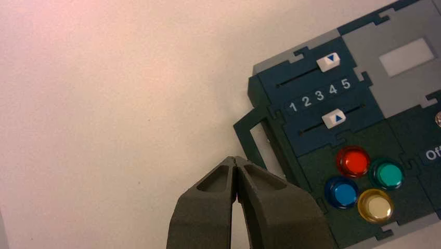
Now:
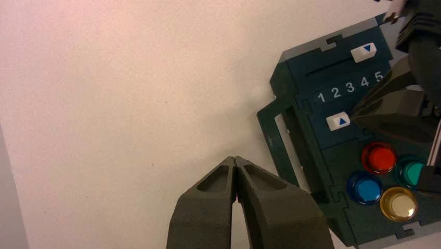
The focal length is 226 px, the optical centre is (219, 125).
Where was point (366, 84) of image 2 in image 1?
[335, 91]
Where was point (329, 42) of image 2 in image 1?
[297, 54]
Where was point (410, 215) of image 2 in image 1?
[388, 215]
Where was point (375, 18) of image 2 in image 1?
[337, 29]
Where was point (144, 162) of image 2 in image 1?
[130, 180]
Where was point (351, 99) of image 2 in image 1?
[321, 107]
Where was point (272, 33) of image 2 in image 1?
[247, 48]
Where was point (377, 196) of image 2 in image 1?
[354, 199]
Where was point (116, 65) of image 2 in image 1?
[99, 87]
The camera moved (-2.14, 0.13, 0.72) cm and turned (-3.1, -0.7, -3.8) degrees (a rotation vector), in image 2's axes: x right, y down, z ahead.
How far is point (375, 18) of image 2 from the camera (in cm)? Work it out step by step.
Same point in image 1: (337, 29)
Lens distortion: small
With the camera's turn undone = (337, 29) rotated by (3.1, 0.7, 3.8) degrees = (350, 22)
Disparity in x = 350 - 375 = -25 px
Pixels from centre = 350 - 219 = 131 px
Depth = (focal length × move right - pixels from centre × move ahead) / disparity = (226 × (-2.14) - 131 × 0.72) / (-25) = (-483.64 - 94.32) / (-25) = -577.96 / (-25) = 23.1 cm
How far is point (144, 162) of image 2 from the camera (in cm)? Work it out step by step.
Same point in image 1: (130, 180)
Lens distortion: small
With the camera's turn undone = (130, 180) rotated by (3.1, 0.7, 3.8) degrees = (131, 161)
Disparity in x = 131 - 144 = -13 px
Pixels from centre = 131 - 219 = -88 px
Depth = (focal length × move right - pixels from centre × move ahead) / disparity = (226 × (-2.14) - (-88) × 0.72) / (-13) = (-483.64 - (-63.36)) / (-13) = -420.28 / (-13) = 32.3 cm
